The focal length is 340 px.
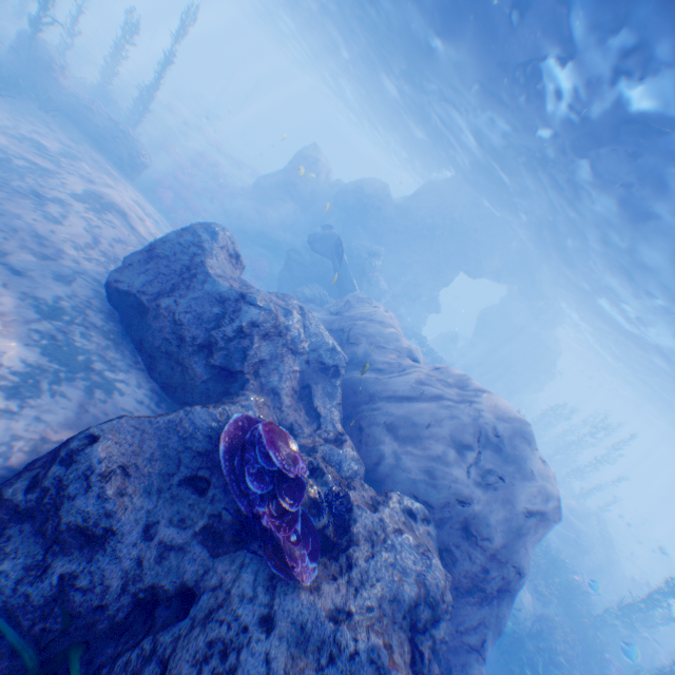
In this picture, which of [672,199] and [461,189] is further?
[461,189]

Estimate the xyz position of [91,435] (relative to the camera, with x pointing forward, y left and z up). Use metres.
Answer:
(4.20, 3.06, -1.21)

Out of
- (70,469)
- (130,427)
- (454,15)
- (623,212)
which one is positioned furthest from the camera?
(623,212)

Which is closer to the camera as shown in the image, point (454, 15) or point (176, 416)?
point (176, 416)

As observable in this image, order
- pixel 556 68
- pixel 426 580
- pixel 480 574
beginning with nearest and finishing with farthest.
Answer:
pixel 426 580 < pixel 480 574 < pixel 556 68

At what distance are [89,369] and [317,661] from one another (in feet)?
18.0

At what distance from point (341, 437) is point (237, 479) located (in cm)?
275

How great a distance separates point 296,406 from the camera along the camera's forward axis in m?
7.68

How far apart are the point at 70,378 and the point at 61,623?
352 cm

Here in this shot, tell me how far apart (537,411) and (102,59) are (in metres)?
60.5

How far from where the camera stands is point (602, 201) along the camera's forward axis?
511 inches

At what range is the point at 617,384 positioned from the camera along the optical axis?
4631cm

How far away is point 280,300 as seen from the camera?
8812mm

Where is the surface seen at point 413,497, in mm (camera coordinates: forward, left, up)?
(6656, -1508, -3151)

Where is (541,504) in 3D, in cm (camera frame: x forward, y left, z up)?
(665, -402, -329)

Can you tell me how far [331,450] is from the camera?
20.5 feet

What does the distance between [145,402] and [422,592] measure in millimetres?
5540

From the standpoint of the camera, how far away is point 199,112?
4000 cm

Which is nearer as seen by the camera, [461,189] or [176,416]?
[176,416]

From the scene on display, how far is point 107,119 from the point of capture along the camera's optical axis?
56.2 ft

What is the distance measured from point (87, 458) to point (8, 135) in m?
13.9

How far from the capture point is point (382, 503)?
574cm

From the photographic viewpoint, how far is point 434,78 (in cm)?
1612
